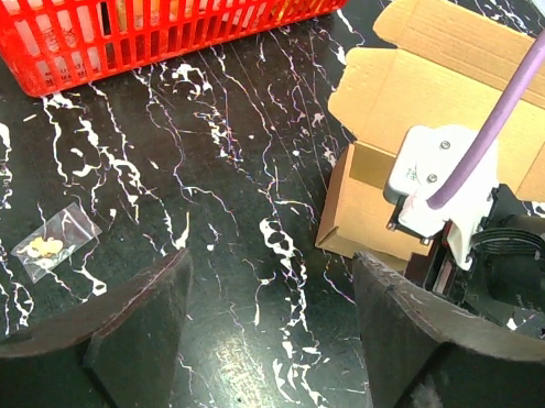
Would nudging the camera rightward bring the red basket at (x=74, y=9) closer to the middle of the view?
A: yes B: no
=> B
Would lifting the cardboard at (x=456, y=58) straight up in the picture leave it on the right side of the image?
A: yes B: no
=> A
To move the red basket at (x=74, y=9) toward the frame edge it is already nearest, should the wrist yaw left or right?
A: right B: left
=> A
